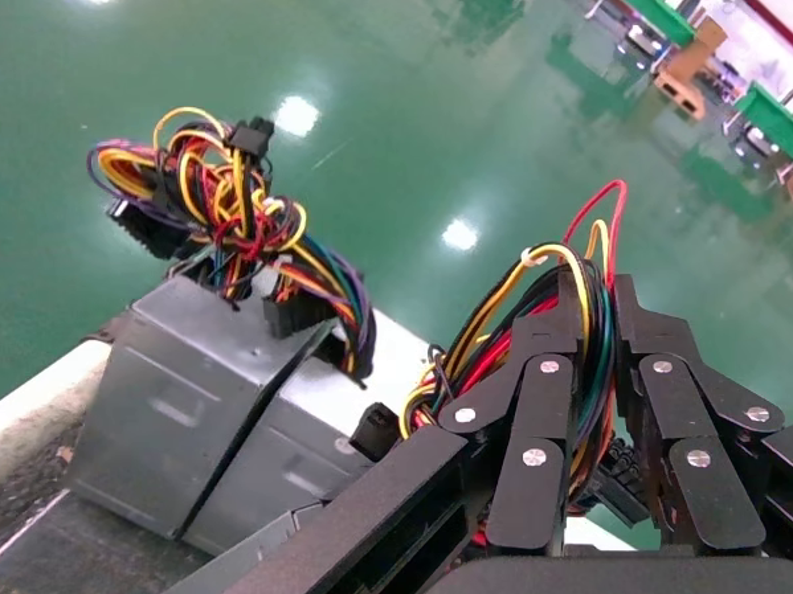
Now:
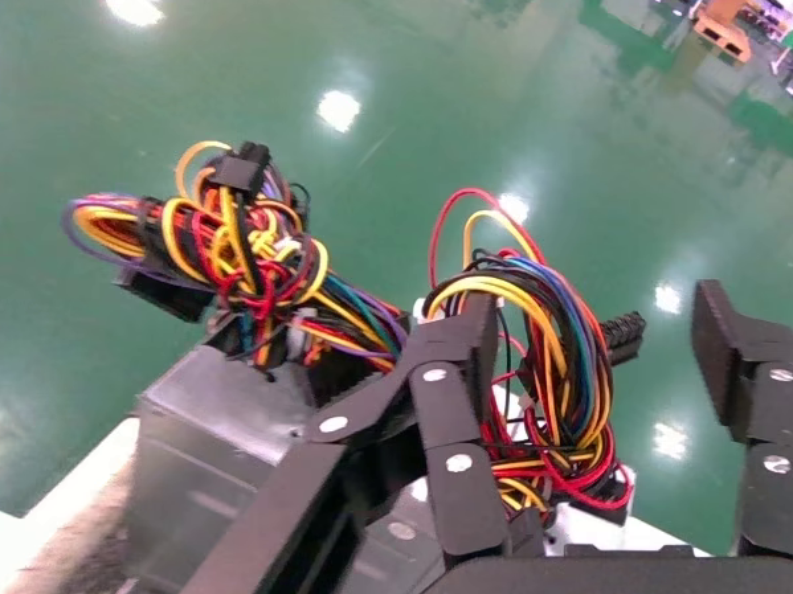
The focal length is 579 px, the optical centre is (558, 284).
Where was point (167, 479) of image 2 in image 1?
[131, 386]
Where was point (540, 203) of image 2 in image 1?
[489, 228]
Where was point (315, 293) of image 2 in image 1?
[294, 244]
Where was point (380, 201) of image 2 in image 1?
[332, 208]
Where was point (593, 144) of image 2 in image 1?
[548, 179]
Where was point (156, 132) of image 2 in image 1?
[108, 112]
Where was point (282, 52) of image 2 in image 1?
[250, 51]
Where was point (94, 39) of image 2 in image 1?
[53, 11]
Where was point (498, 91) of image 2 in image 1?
[461, 117]
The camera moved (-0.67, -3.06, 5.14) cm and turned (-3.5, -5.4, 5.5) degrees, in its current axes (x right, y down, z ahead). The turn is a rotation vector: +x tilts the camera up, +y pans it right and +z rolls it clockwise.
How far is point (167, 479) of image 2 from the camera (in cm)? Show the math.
Match in image 1: (131, 386)
Lens distortion: small
With the camera's turn undone = (131, 386) rotated by (3.5, 5.4, -5.5) degrees = (223, 380)
Shift in y = 380 − 479 = -99 px
Pixels from centre = 380 − 284 = 96 px
Depth = (focal length × move down − pixels from centre × move ahead) ÷ shift = (579 × (-3.06) − 96 × 5.14) ÷ (-99) = (-1771.74 − 493.44) ÷ (-99) = -2265.18 ÷ (-99) = 22.9 cm
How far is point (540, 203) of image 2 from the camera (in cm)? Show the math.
Match in image 1: (489, 228)
Lens distortion: small
With the camera's turn undone = (489, 228) rotated by (3.5, 5.4, -5.5) degrees = (537, 197)
Shift in y = 197 − 203 = -6 px, too small to triangulate
Depth by eye ≈ 201.8 cm
